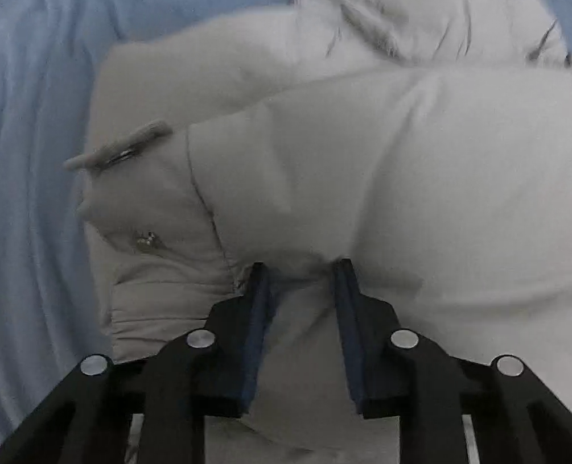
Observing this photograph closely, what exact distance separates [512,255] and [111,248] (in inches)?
6.88

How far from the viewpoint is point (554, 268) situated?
0.130 metres

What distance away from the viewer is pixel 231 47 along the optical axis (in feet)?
0.534

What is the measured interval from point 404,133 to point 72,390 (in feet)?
0.476

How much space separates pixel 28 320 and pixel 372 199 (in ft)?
0.772

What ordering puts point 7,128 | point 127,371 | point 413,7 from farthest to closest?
1. point 7,128
2. point 413,7
3. point 127,371

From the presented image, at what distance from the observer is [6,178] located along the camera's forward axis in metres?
0.224

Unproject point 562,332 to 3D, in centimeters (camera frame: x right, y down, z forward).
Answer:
(13.0, 5.2, 12.7)

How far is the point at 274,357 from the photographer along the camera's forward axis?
0.428ft

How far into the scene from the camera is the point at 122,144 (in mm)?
136

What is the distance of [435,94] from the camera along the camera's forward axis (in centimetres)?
14.6

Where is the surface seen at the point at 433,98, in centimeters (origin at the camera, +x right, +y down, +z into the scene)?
(6.8, -6.0, 14.5)

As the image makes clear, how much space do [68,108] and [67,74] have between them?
0.145 feet

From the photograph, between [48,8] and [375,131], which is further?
[48,8]

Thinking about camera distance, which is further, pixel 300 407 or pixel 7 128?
pixel 7 128

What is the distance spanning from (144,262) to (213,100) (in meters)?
0.078

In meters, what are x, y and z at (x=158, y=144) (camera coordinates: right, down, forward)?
(-0.053, -0.035, 0.138)

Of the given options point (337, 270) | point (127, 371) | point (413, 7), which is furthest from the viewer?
point (413, 7)

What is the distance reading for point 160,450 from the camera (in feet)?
0.165

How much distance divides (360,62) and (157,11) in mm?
233

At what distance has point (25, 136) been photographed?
0.237 metres

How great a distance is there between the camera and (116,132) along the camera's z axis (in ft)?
0.489
